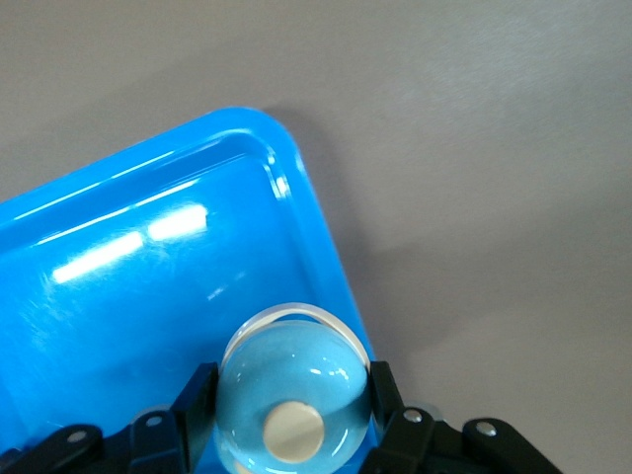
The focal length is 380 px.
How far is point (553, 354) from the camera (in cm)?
23.2
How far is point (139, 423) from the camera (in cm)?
11.1
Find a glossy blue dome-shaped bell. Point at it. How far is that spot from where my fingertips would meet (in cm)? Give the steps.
Where the fingertips would meet: pixel (293, 377), depth: about 16.4 cm
Glossy blue dome-shaped bell: pixel (292, 405), depth: about 11.9 cm
Forward = object depth - fingertip depth = 11.9 - 16.4 = -4.5 cm
Right of the fingertips: about 0.3 cm
Down from the fingertips: about -0.7 cm
Total distance = sqrt(forward^2 + right^2 + down^2) = sqrt((-4.5)^2 + 0.3^2 + (-0.7)^2) = 4.6 cm
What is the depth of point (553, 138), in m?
0.21
